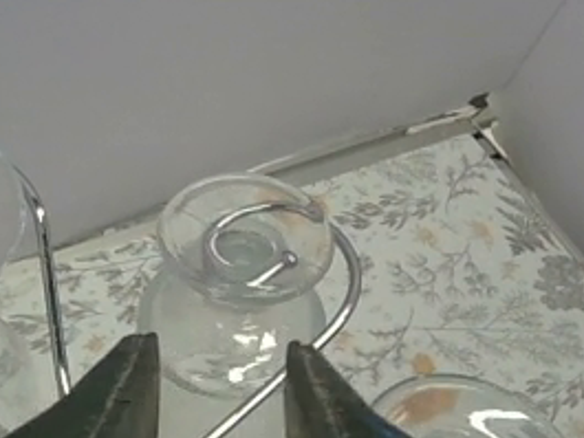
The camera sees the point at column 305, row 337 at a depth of 26.7 centimetres.
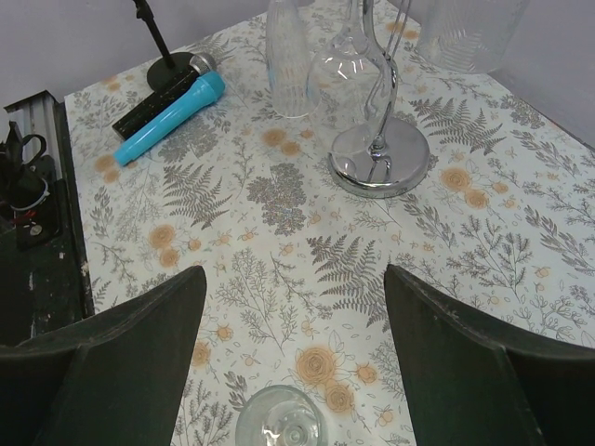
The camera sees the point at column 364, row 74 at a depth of 37.9 centimetres.
